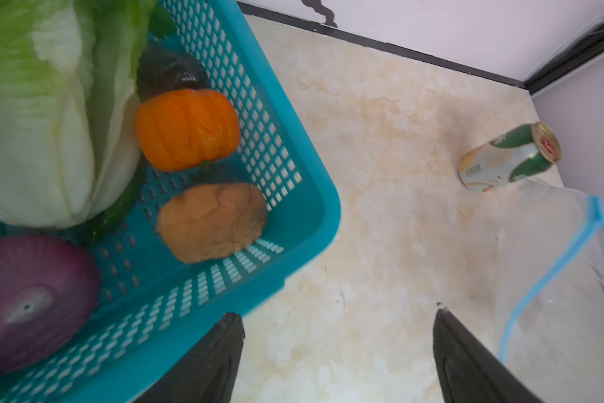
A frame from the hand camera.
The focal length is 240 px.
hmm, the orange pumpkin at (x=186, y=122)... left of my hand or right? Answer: left
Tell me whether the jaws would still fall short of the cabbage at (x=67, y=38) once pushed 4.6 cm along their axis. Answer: yes
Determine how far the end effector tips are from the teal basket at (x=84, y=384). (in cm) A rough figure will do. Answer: 12 cm
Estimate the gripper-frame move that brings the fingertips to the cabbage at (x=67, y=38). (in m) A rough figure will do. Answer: 0.16 m left, 0.10 m up and 0.10 m forward
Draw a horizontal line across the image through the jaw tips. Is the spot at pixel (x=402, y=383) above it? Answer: no
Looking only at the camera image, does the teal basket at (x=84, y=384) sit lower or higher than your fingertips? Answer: lower
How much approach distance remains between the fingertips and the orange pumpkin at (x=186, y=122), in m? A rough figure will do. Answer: 0.12 m
